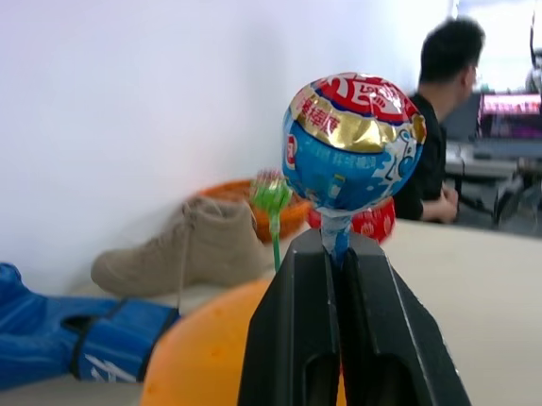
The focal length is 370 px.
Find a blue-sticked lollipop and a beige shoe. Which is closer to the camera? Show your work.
Blue-sticked lollipop: at (353, 131), depth ≈ 7.5 cm
Beige shoe: at (212, 245), depth ≈ 56.1 cm
Depths: 7.5 < 56.1
Closer: blue-sticked lollipop
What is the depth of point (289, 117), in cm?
8.3
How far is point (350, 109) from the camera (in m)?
0.077
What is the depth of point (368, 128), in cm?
7.5
